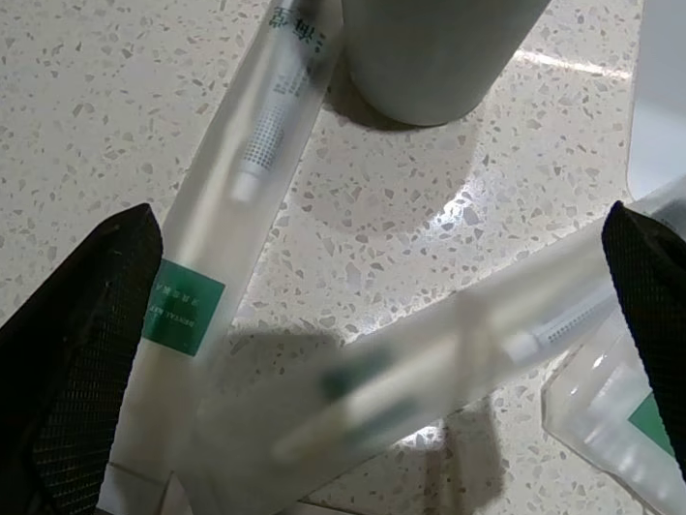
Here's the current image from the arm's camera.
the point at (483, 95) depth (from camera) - 242 millimeters
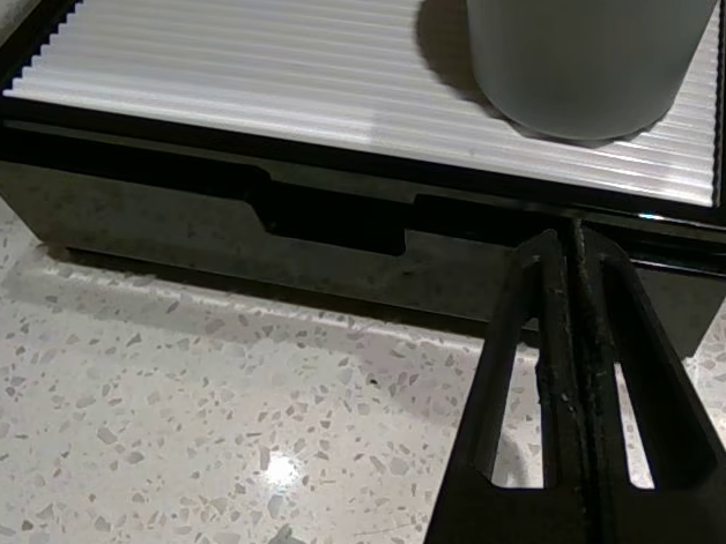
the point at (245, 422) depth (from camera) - 233 millimeters
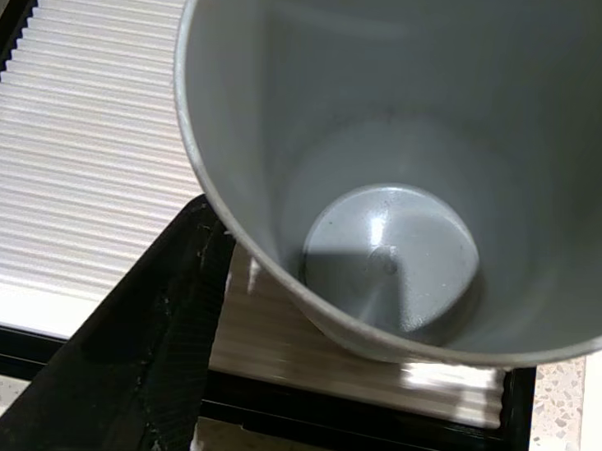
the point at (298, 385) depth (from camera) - 160 millimeters
